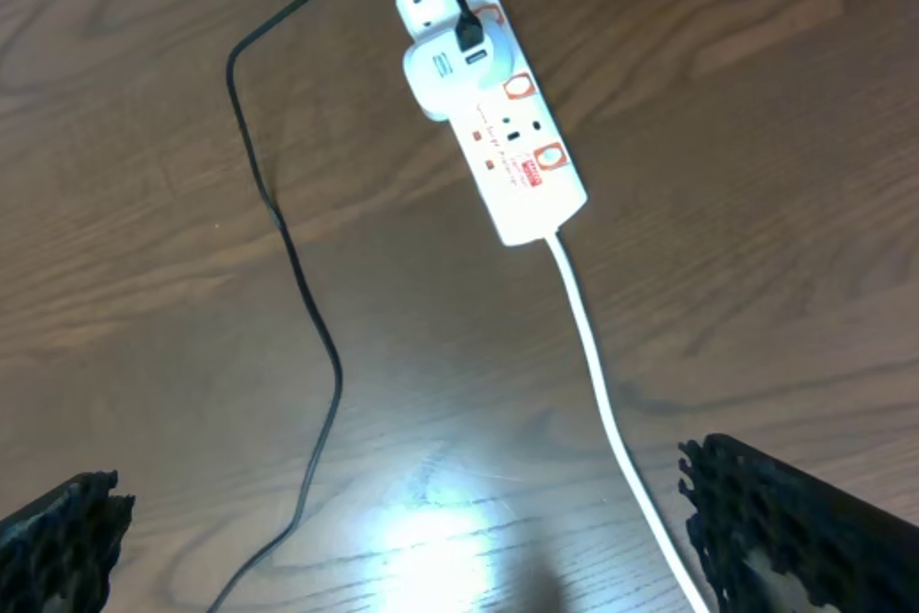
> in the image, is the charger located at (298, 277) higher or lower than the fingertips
higher
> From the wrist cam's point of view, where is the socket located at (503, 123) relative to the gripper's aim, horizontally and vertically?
right by 82 millimeters; up by 10 millimeters
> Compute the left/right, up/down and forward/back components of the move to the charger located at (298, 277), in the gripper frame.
left by 67 millimeters; down by 108 millimeters; forward by 345 millimeters
